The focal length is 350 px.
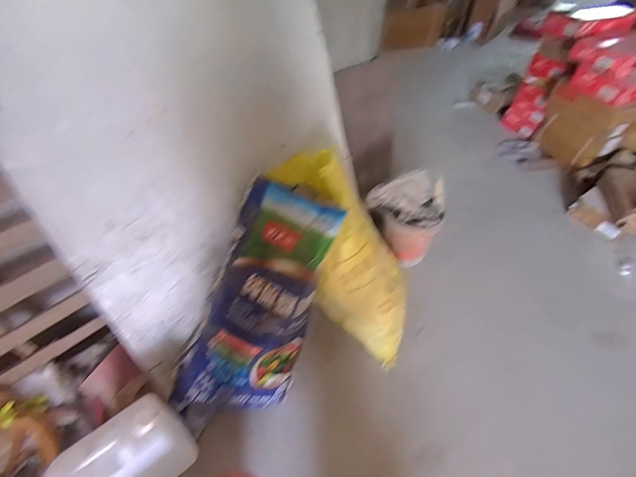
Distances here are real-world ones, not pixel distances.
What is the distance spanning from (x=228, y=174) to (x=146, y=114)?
35.2 centimetres

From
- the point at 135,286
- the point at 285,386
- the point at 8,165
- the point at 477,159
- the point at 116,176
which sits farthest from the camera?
the point at 477,159

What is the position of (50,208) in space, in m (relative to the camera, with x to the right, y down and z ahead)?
(-0.798, -0.090, 1.051)

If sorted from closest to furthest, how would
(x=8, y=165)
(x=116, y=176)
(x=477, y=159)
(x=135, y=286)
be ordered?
(x=8, y=165)
(x=116, y=176)
(x=135, y=286)
(x=477, y=159)

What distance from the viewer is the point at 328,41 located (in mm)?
1669

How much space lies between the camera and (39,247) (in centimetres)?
132.8

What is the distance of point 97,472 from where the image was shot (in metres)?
1.02

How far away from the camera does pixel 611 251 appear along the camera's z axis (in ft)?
6.84

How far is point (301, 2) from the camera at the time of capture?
153.5 centimetres

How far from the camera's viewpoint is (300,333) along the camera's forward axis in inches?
49.23

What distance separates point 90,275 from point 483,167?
2494 mm

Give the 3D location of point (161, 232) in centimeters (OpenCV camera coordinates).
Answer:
(-56.0, -2.2, 125.7)

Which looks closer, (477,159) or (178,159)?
(178,159)

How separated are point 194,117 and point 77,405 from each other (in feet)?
4.14

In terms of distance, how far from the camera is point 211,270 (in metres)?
1.39

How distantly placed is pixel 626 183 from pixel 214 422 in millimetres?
2708

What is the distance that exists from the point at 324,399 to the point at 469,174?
6.173 feet

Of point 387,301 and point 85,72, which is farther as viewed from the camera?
point 387,301

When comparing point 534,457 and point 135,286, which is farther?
point 534,457

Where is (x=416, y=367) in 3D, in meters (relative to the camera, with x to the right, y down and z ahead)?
(0.478, 0.624, 1.698)

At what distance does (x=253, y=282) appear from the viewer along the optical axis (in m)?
1.20

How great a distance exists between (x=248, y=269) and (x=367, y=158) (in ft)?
4.31

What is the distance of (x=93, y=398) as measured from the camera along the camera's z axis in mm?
1462
